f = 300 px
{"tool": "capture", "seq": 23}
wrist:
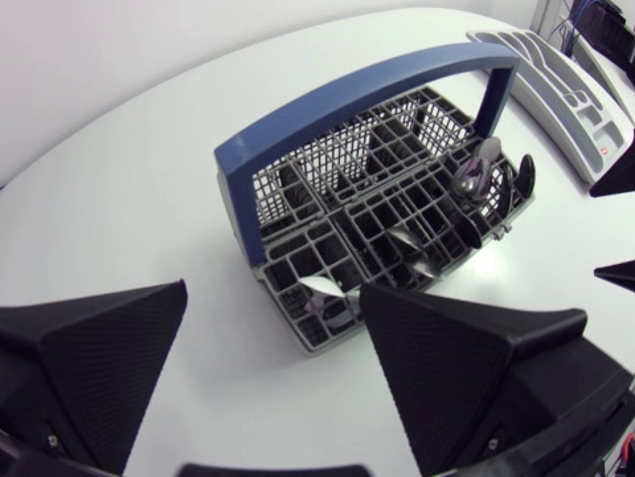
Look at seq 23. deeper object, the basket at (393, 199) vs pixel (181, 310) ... The basket at (393, 199).
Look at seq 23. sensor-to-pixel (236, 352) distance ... 27.1 cm.
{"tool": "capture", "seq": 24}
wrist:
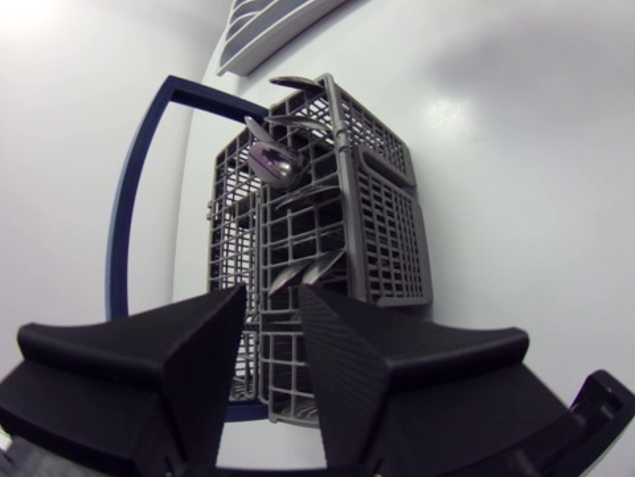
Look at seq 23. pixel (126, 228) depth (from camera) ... 32.8 cm.
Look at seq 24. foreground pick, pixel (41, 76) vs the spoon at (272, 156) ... The spoon at (272, 156).
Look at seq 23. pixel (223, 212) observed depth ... 33.5 cm.
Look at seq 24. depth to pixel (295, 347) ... 16.1 cm.
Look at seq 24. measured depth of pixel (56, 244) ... 40.8 cm.
